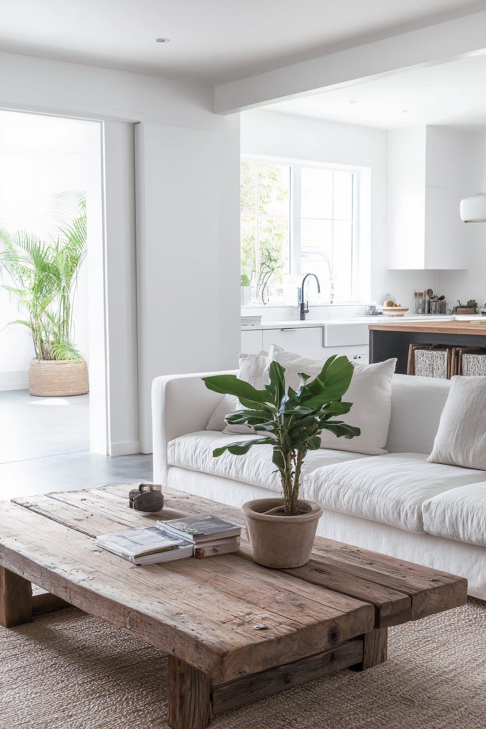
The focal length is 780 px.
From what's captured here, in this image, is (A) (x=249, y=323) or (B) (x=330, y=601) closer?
(B) (x=330, y=601)

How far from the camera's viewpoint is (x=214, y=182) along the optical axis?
5.94 metres

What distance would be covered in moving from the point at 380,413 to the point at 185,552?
5.20 feet

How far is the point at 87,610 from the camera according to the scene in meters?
1.97

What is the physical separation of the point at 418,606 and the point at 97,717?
0.88 m

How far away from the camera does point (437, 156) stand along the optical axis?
793cm

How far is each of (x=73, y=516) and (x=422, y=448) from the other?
64.8 inches

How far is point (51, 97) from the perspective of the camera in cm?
507

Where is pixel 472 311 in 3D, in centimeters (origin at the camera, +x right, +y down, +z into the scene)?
(238, -55, 805)

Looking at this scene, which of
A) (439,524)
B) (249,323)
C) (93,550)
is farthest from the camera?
(249,323)

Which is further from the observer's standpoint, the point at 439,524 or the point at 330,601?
the point at 439,524

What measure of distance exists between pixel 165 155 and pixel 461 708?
446 cm

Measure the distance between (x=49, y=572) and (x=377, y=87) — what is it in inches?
207

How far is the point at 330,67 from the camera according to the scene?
196 inches

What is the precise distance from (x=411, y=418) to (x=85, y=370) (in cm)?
601

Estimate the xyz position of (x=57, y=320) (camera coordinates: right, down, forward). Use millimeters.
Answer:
(-2108, -499, 8805)

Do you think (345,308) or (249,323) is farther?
(345,308)

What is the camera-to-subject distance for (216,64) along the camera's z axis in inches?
209

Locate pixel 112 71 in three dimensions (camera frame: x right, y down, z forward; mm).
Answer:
(-904, -2022, 5359)

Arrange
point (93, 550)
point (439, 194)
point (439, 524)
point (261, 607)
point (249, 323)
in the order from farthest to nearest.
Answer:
point (439, 194), point (249, 323), point (439, 524), point (93, 550), point (261, 607)

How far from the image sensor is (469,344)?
5.08m

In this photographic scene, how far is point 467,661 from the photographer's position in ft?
7.70

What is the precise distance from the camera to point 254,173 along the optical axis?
738 centimetres
